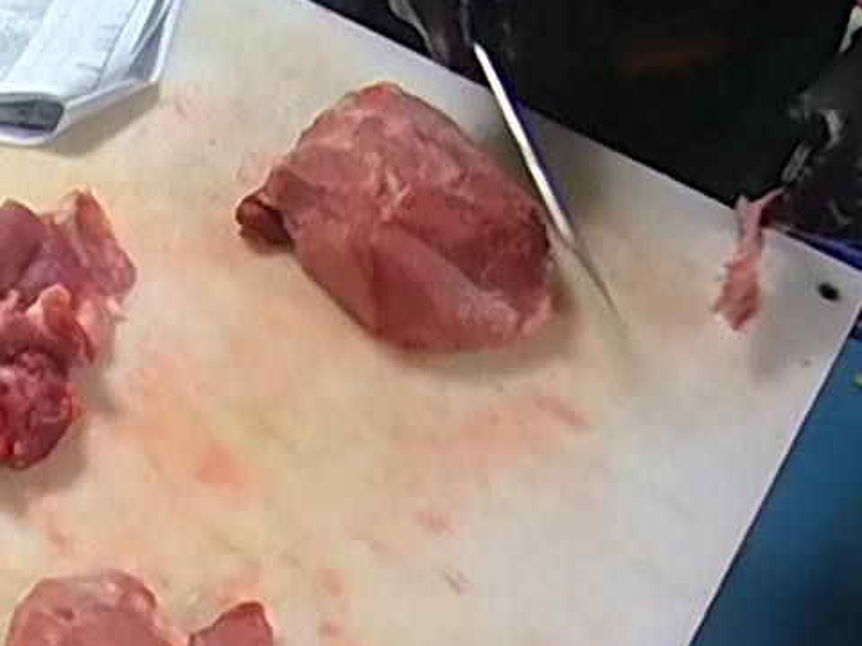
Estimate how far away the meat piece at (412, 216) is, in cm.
76.2
